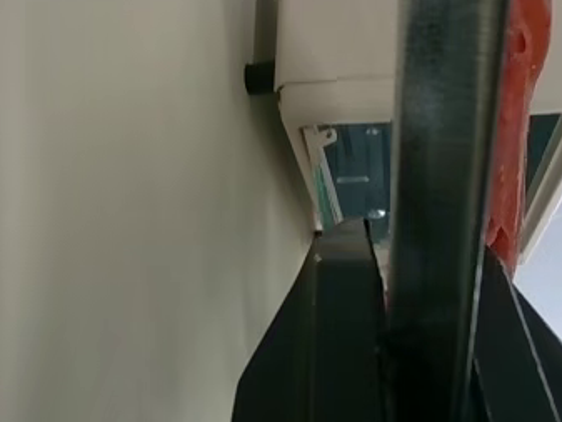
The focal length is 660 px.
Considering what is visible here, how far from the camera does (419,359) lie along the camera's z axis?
2.45 inches

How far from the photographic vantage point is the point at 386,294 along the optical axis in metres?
0.064

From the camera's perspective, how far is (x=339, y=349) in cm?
6.4

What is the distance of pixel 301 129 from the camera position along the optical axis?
20.6 centimetres

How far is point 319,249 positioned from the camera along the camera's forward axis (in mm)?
77

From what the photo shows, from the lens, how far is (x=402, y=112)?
5.8cm
